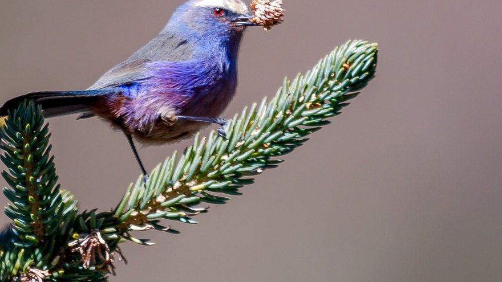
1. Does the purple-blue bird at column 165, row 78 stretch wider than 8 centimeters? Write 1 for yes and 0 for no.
0
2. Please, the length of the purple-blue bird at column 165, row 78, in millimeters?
95
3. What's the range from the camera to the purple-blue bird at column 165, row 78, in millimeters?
315
